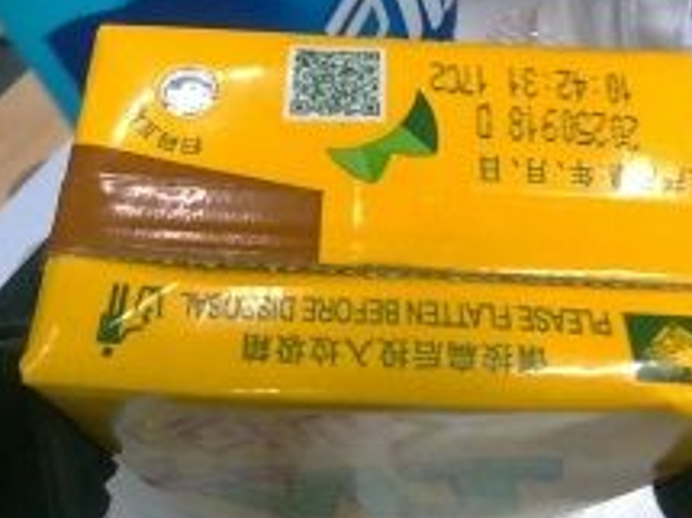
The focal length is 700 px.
the point at column 346, row 172 distance to camera (m):
0.064
sensor-to-yellow carton at column 384, row 239 distance (m):
0.062
the point at column 513, row 56 z distance from camera (m):
0.071
the point at column 671, row 62 z distance from camera (m):
0.072
3D distance between the point at column 346, row 172 and the yellow carton at column 384, row 239 (m):
0.007
depth to the point at column 568, row 217 (m):
0.064
